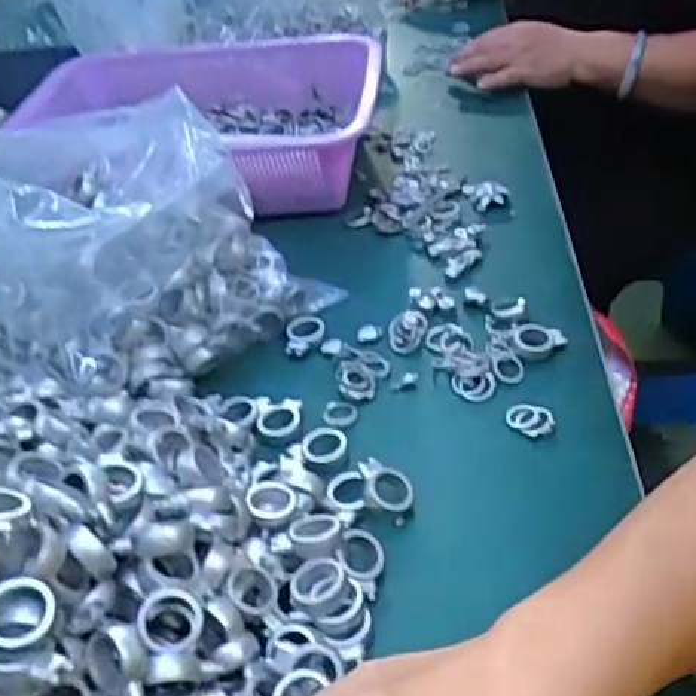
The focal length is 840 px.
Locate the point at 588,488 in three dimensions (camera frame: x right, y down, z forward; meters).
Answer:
(0.134, 0.078, 0.456)

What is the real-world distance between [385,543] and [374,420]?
0.291ft

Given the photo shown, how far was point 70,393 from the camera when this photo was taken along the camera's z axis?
19.55 inches

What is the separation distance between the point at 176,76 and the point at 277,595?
573 millimetres

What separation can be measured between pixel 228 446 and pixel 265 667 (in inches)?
5.70

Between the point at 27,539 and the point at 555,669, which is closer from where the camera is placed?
the point at 555,669

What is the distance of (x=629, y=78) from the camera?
0.769m

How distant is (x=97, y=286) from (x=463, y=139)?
36.3 centimetres

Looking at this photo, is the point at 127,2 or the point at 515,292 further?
the point at 127,2

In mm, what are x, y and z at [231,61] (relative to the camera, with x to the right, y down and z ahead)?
(-107, -267, 808)

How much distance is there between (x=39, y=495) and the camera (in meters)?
0.364

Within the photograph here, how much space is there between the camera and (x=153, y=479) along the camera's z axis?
1.345 feet

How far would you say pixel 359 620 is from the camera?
1.283 ft

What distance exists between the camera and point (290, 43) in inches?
31.25

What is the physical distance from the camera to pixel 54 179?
596mm

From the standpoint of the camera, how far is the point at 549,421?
475 millimetres

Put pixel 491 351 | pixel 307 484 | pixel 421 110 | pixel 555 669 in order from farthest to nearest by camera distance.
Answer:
pixel 421 110
pixel 491 351
pixel 307 484
pixel 555 669

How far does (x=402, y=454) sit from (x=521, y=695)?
222mm

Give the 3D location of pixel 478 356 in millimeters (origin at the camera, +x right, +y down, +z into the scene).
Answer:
(82, 5, 525)

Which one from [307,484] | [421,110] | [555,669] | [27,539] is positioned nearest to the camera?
[555,669]

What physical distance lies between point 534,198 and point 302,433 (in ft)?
0.947

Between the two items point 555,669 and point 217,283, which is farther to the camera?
point 217,283

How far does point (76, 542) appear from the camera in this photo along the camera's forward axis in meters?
0.358
